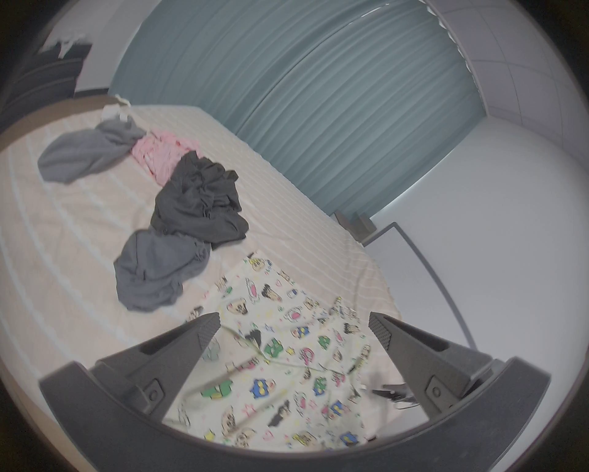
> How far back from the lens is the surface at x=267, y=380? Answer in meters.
0.235
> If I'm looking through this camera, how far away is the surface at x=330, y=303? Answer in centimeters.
56.3
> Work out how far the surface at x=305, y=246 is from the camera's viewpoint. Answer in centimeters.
70.6
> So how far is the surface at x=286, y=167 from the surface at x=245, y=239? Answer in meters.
1.181
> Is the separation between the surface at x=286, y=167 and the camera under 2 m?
yep
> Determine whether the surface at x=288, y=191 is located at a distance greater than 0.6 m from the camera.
yep
